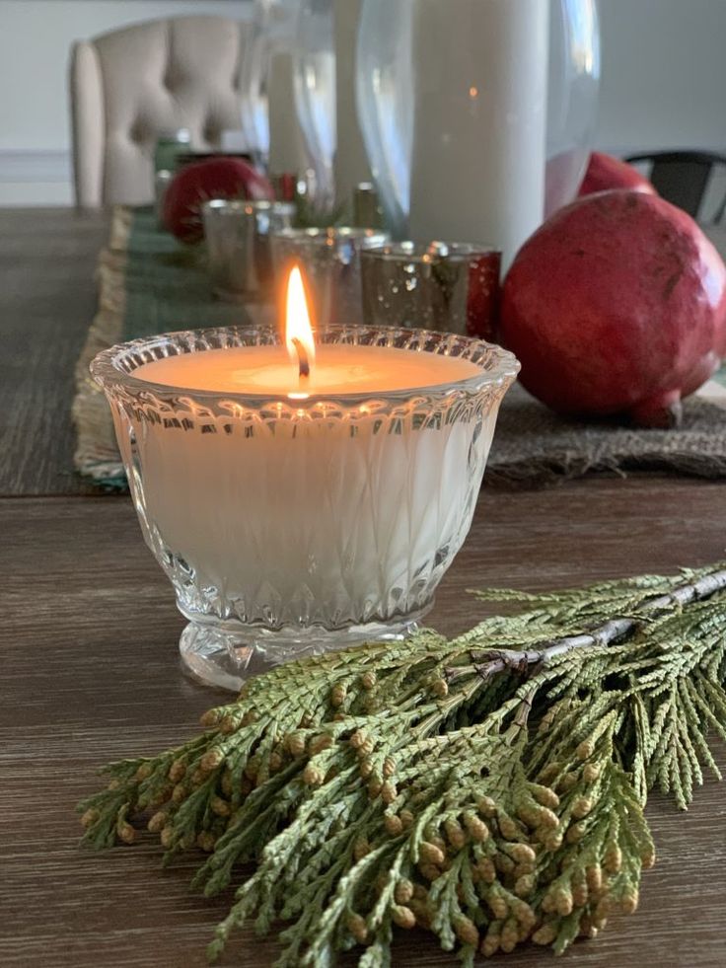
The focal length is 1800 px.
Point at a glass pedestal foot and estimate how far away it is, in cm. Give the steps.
Pixel: (273, 648)
Edge pixels: (182, 660), (417, 627)
Size in pixels = √((417 − 182)² + (660 − 627)²) = 237 px
Physical size ≈ 5.9 cm
Depth = focal length × physical size / size in pixels = 1800 × 5.9 / 237 = 44.8 cm
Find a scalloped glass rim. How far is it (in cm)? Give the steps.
Pixel: (332, 334)
Edge pixels: (90, 366), (516, 360)
Size in pixels = √((516 − 90)² + (366 − 360)²) = 426 px
Physical size ≈ 11.5 cm
Depth = focal length × physical size / size in pixels = 1800 × 11.5 / 426 = 48.6 cm
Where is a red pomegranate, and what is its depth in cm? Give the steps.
Pixel: (207, 188)
Edge pixels: (164, 216), (254, 168)
Size in pixels = √((254 − 164)² + (216 − 168)²) = 102 px
Physical size ≈ 7.4 cm
Depth = focal length × physical size / size in pixels = 1800 × 7.4 / 102 = 130.6 cm
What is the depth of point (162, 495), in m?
0.434
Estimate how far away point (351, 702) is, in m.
0.390
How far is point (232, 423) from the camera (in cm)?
41.4
